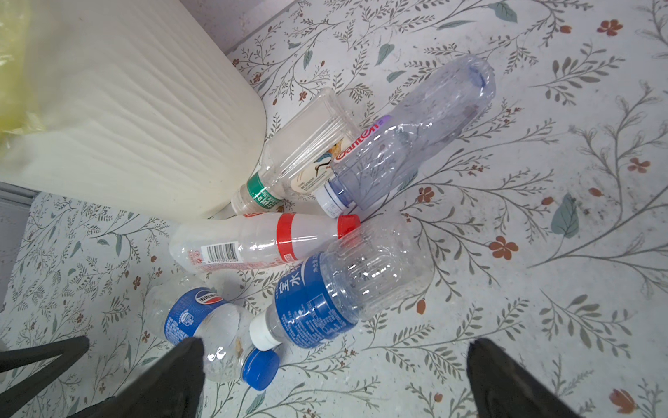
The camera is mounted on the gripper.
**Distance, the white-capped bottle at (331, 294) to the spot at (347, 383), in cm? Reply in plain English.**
In the real scene, the white-capped bottle at (331, 294) and the spot at (347, 383) are separated by 9.0 cm, point to point.

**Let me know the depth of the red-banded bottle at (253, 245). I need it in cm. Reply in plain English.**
The picture puts the red-banded bottle at (253, 245) at a depth of 26.8 cm.

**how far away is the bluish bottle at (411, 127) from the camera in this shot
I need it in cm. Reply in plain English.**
The bluish bottle at (411, 127) is at a depth of 23.2 cm.

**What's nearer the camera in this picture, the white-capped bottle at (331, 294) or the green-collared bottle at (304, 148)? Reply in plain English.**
The nearer to the camera, of the white-capped bottle at (331, 294) and the green-collared bottle at (304, 148), is the white-capped bottle.

